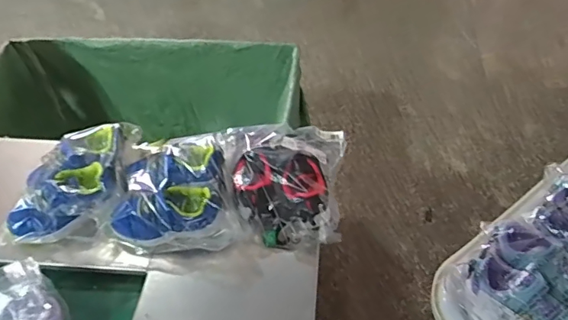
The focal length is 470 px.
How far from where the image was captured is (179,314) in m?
0.64

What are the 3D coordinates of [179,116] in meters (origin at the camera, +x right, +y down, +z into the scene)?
(-0.302, -0.127, 1.401)

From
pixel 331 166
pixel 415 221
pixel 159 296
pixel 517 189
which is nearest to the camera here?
pixel 159 296

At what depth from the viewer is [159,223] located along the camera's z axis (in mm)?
686

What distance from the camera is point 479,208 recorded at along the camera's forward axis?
5.577ft

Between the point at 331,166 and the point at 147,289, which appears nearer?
the point at 147,289

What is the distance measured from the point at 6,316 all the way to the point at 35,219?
164mm

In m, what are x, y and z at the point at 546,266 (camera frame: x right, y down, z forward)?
(0.386, 0.157, 0.660)

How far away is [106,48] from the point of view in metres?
1.25

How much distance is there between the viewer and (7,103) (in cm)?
123.0

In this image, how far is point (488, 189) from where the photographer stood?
5.903ft

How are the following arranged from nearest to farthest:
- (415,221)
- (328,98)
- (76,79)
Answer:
(76,79)
(415,221)
(328,98)

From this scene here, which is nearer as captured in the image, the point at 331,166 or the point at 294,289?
the point at 294,289

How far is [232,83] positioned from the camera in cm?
130.2

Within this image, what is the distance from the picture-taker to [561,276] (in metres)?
0.66

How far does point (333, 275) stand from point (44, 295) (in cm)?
99.6

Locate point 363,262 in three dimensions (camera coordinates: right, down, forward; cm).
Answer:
(26.0, 33.6, 151.6)

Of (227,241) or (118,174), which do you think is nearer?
(227,241)

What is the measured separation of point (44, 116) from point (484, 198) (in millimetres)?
1498

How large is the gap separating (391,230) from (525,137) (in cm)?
89.8

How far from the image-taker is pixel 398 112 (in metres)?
2.05

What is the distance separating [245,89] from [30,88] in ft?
1.85

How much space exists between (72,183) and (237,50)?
646 mm
